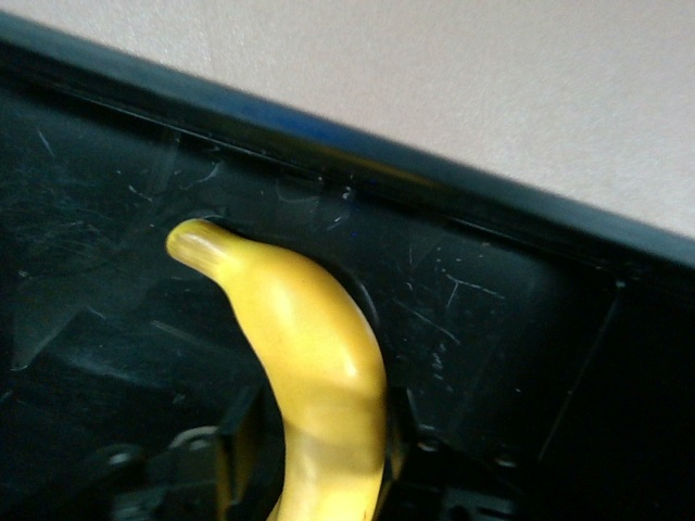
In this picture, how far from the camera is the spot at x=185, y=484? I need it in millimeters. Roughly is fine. ~93 mm
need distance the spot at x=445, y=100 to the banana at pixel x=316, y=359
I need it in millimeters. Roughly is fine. ~101 mm
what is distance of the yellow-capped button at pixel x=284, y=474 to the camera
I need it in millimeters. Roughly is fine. I don't see any yellow-capped button in this image.
